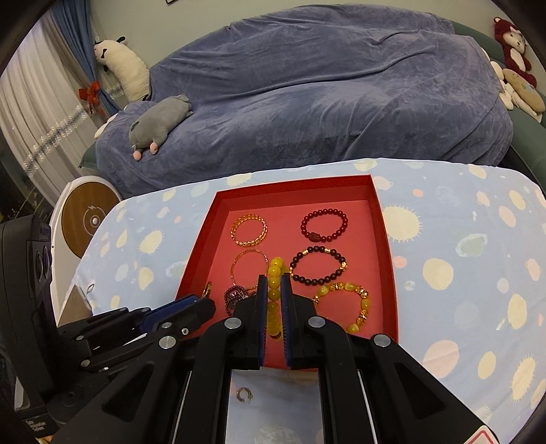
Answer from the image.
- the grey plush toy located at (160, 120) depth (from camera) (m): 0.873
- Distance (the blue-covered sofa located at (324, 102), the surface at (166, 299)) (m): 0.795
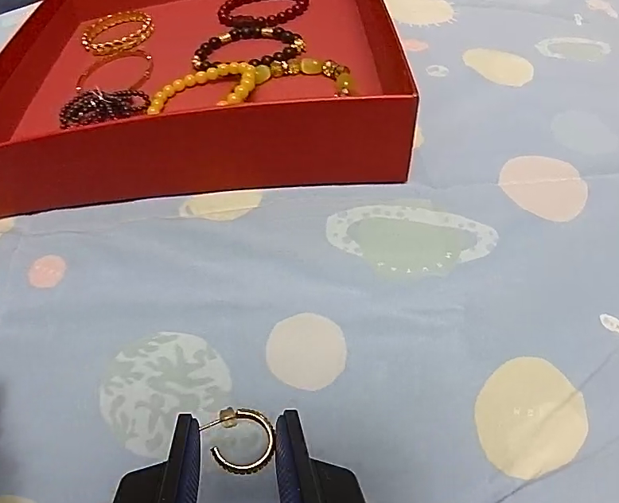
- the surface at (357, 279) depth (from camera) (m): 0.198
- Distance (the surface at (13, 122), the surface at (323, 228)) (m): 0.225
